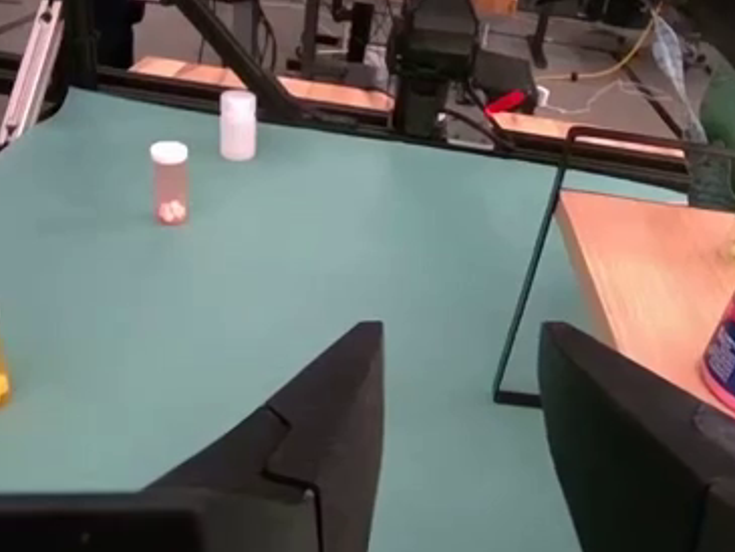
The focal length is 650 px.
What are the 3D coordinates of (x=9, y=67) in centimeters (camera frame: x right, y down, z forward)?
(-37.6, -22.0, 70.7)

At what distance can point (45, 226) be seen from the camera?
50.6 cm

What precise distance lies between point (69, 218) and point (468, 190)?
1.136 ft

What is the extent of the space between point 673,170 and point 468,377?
0.441m

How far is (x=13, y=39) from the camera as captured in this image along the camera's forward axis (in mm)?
3021

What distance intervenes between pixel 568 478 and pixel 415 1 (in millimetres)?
583

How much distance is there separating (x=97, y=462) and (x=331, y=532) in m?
0.312

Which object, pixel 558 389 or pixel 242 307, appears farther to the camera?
pixel 242 307

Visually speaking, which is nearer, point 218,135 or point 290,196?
point 290,196

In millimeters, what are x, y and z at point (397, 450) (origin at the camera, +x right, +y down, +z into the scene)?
(17, 95, 366)

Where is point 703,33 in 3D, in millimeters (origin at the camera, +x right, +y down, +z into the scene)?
(137, -99, 255)

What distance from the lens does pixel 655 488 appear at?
6.9 cm

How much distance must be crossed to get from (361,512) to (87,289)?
413mm

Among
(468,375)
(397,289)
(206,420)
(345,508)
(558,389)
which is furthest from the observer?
(397,289)

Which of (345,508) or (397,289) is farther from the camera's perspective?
(397,289)

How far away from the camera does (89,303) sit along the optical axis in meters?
0.440

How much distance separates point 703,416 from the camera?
2.85 inches

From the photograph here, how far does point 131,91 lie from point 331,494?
74.6 cm

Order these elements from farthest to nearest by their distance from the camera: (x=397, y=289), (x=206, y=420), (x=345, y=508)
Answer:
1. (x=397, y=289)
2. (x=206, y=420)
3. (x=345, y=508)

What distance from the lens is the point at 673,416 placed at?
7.2 centimetres

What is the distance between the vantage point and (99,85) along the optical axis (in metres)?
0.718

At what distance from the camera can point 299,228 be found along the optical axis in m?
0.544

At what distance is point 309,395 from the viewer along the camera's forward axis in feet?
0.260
